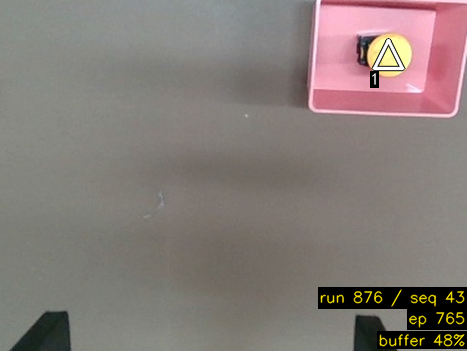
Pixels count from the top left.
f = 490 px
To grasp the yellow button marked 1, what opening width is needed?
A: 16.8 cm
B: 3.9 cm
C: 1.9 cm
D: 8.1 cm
B
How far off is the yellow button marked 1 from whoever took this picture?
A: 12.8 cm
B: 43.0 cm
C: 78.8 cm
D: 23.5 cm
B
